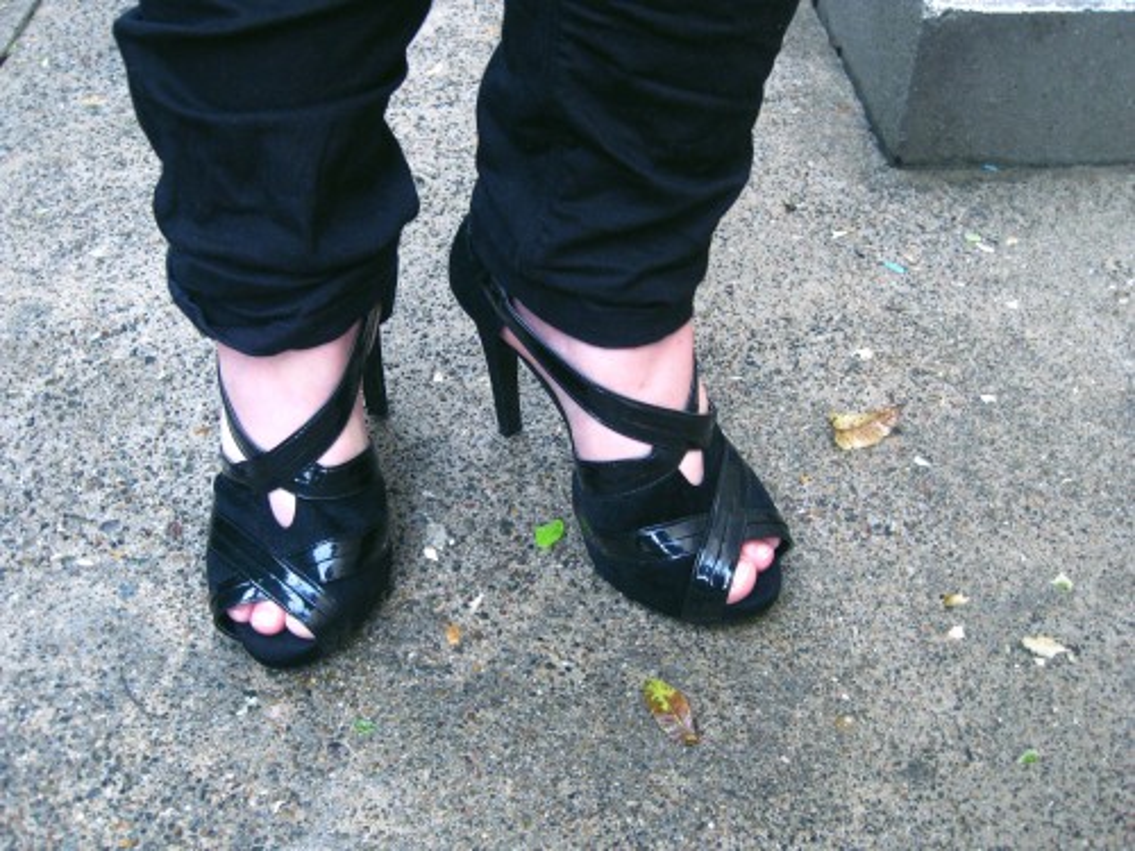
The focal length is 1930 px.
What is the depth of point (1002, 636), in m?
0.902
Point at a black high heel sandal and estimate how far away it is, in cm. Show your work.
Pixel: (645, 491)
Edge pixels: (450, 255), (759, 609)
Size in pixels = √((759 - 450)² + (609 - 255)²) = 470 px
Physical size ≈ 21.5 cm
Distance = focal length · physical size / size in pixels = 1930 · 21.5 / 470 = 88.3 cm
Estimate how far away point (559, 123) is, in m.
0.780
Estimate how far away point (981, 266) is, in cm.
110.8
